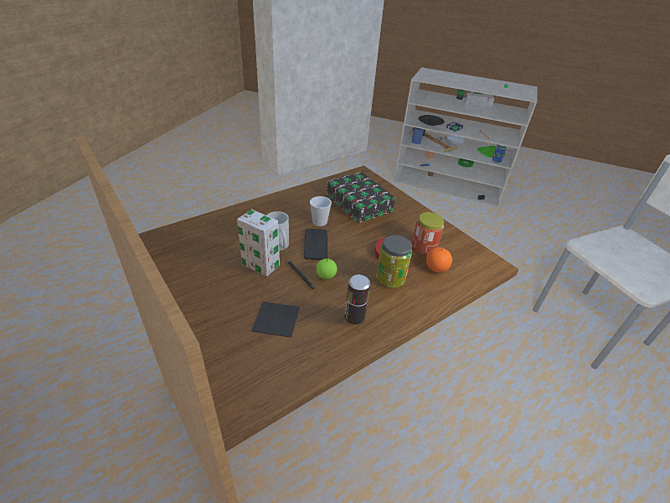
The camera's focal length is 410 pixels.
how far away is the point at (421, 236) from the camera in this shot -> 4.1 ft
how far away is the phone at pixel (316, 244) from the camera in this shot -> 4.2 ft
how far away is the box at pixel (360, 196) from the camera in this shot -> 4.6 ft
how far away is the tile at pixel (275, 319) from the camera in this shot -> 3.4 ft
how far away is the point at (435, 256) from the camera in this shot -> 3.9 ft
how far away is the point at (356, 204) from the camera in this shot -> 4.5 ft
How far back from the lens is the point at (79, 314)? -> 6.6 ft
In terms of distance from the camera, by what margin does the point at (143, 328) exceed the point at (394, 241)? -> 2.8 ft
